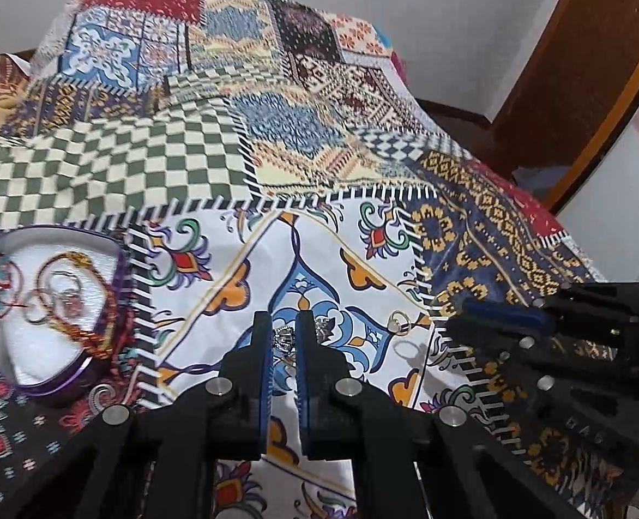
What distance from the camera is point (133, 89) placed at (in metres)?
0.377

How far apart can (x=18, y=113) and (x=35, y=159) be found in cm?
23.0

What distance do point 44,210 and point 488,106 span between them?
98.52 inches

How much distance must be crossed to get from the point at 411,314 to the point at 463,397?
0.073 m

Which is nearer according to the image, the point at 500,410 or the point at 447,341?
the point at 500,410

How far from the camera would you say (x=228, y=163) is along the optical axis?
9.00 inches

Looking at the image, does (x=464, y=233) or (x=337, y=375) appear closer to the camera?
(x=337, y=375)

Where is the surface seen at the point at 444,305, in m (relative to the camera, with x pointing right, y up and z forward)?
(0.096, -0.036, 0.245)

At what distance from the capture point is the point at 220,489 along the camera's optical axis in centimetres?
13.1

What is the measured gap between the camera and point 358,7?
1211 mm

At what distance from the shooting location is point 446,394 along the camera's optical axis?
0.203 meters

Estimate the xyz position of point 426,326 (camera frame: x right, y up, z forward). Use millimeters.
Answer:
(79, -50, 236)

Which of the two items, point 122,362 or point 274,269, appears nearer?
point 122,362

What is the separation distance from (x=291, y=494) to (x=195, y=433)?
0.115m

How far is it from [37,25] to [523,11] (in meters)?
2.554

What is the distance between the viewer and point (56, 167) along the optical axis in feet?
0.609

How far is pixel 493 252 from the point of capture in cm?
25.2

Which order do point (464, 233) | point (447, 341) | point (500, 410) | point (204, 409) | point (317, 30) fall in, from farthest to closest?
point (317, 30), point (464, 233), point (447, 341), point (500, 410), point (204, 409)

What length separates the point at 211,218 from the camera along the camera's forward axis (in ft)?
0.652

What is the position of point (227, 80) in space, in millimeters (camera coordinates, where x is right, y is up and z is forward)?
(-117, 233, 381)

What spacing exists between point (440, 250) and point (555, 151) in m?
1.809

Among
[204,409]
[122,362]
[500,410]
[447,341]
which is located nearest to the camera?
[204,409]

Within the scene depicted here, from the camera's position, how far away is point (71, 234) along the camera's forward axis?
0.500ft
